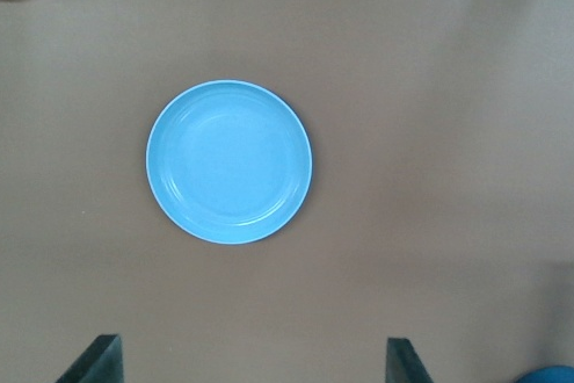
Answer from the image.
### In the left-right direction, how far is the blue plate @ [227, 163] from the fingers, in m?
Left by 0.06 meters

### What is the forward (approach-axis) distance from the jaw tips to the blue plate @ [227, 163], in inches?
16 inches

